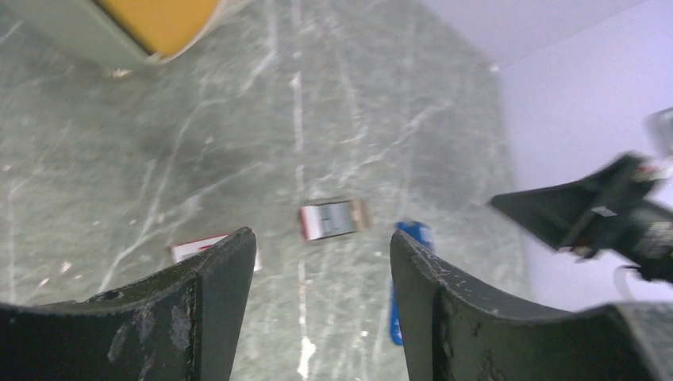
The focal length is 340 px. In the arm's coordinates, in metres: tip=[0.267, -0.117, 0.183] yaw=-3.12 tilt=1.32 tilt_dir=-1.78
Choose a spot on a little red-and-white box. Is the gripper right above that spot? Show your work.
Little red-and-white box: pixel (183, 248)
Where the gripper would land: (181, 267)
Offset right in the picture ≈ -0.006 m
Offset up in the picture ≈ 0.013 m
Picture right, in the arm's axes = (cos(yaw), sin(yaw)) = (cos(-3.12), sin(-3.12)) = (-1.000, -0.022)
Picture up, in the arm's axes = (-sin(yaw), cos(yaw)) = (0.022, -1.000)
Move = offset right × picture right + offset up × picture up = -0.006 × (-1.000, -0.022) + 0.013 × (0.022, -1.000) = (0.006, -0.013) m
Target = tip + move = (0.267, -0.117) + (0.006, -0.013) = (0.273, -0.130) m
Length of the move = √(0.006² + (-0.013)²) = 0.014 m
Lined up (within 0.02 m)? 0.014 < 0.02, so yes
